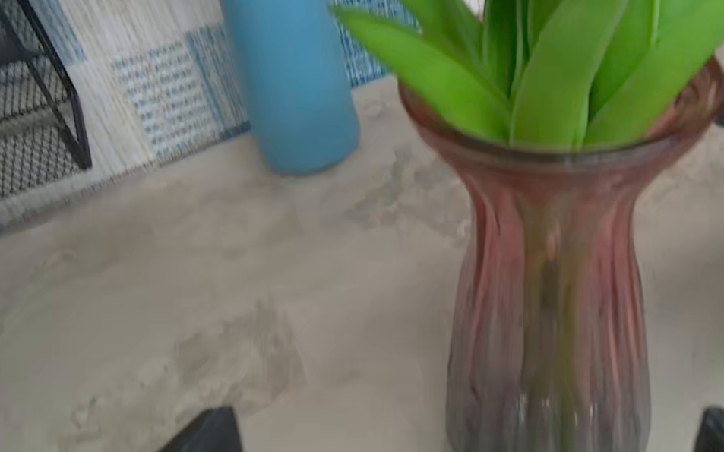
is the camera less than 1 m away from the point at (165, 273)
Yes or no?
yes

Estimate the distance that separates the point at (390, 276) and the point at (284, 370). No need to be exact.
0.09 m

Of the point at (659, 127) and the point at (390, 276), which sits deeper in the scene?
the point at (390, 276)

What's the distance from my viewpoint to the point at (445, 61)? No need to be exact.
0.14 m

What's the as-the-crow-flies distance from the point at (659, 127) to the point at (165, 273)? No need to be exact.
0.40 m

